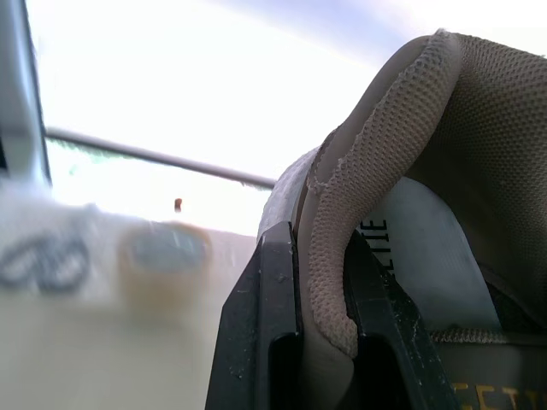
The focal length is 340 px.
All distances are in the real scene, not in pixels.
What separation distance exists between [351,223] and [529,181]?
45 mm

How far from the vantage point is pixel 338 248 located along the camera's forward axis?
0.067 m

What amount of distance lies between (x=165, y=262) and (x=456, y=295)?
27.9 cm

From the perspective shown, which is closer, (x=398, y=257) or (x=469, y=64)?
(x=469, y=64)

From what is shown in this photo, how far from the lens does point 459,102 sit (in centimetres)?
7.2

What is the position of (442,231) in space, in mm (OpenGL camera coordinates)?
(54, -9, -108)

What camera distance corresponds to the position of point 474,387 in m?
0.082

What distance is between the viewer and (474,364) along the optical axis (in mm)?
88

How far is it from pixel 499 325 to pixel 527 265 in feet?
0.064

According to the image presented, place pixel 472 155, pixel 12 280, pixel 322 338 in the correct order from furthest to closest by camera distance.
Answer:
1. pixel 12 280
2. pixel 472 155
3. pixel 322 338

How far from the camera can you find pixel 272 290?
0.063 meters

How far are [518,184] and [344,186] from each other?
47mm

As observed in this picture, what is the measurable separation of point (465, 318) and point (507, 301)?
0.055ft

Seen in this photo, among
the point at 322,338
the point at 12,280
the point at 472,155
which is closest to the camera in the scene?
the point at 322,338

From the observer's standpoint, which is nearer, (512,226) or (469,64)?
(469,64)

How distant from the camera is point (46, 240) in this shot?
0.307 meters

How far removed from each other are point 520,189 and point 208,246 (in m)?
0.311

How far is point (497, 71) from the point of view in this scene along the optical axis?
0.068 m

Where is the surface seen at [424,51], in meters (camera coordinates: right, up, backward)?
(0.027, 0.028, -0.060)

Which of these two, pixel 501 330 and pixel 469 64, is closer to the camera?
pixel 469 64

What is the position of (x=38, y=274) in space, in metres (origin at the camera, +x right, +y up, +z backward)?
(-0.214, -0.063, -0.301)

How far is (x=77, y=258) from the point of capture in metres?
0.311

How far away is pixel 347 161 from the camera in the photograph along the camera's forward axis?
0.207 ft
